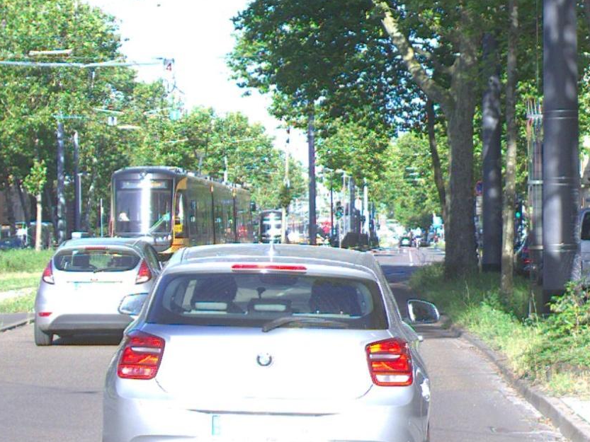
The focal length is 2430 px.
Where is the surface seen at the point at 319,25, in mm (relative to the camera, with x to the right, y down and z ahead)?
(802, -6207, 77271)

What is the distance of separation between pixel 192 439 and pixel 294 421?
51cm

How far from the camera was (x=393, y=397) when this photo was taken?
39.4 ft

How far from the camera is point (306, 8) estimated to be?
74.5 m

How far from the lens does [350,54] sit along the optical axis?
79120mm

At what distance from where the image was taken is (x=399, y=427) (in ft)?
39.3

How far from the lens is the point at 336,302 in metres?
12.3

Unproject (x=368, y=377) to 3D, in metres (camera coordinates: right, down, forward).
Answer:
(0.37, 0.77, 12.06)

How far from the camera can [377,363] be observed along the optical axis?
12.1m

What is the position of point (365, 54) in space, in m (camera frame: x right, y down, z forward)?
(2.28, -5.30, 77.75)

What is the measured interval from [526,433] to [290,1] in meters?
58.3

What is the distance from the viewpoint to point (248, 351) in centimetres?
1206

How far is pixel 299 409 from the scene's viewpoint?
11899 mm

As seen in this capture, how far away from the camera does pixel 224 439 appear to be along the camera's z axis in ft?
40.4
